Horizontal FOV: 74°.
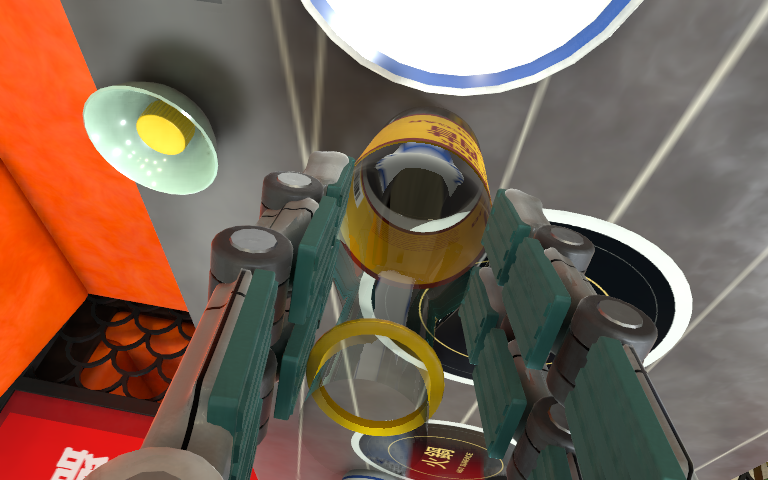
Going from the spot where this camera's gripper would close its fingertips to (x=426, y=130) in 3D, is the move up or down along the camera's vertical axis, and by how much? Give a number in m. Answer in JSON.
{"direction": "up", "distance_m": 0.057}

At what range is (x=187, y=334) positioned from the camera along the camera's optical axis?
1.34m

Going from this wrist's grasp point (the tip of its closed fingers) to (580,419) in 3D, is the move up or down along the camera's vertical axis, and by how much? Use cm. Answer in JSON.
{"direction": "down", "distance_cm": 2.3}

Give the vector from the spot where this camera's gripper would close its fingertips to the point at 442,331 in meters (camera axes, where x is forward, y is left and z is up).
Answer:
(0.332, -0.047, -0.077)

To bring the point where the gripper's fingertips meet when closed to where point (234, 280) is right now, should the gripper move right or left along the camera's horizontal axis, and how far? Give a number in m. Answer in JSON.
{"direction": "left", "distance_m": 0.034}

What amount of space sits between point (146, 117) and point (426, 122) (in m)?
0.18

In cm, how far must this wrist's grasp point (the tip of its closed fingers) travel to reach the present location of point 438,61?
15.6

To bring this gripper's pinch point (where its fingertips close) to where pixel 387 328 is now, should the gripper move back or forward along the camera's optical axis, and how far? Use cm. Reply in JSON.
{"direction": "back", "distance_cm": 3.8}

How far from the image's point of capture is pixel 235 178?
37.2 centimetres

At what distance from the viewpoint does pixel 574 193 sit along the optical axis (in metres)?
0.33

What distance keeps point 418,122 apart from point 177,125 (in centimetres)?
16.4

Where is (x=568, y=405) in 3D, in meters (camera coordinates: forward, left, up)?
(0.098, -0.035, -0.032)

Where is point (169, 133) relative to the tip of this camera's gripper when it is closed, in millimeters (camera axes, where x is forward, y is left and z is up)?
(174, 142, 76)

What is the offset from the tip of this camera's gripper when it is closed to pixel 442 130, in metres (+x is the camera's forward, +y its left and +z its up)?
(0.084, -0.019, 0.059)

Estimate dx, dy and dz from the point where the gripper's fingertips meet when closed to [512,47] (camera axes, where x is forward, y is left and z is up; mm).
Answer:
(106, -56, 104)

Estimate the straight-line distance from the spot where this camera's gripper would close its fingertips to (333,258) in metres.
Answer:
0.03

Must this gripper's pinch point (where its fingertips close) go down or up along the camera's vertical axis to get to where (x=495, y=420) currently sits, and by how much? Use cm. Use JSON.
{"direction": "down", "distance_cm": 3.4}

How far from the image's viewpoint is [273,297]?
8.6cm

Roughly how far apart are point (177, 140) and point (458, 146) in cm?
19.7

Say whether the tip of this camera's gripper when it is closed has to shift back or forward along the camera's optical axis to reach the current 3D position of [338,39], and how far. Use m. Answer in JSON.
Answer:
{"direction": "forward", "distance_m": 0.110}
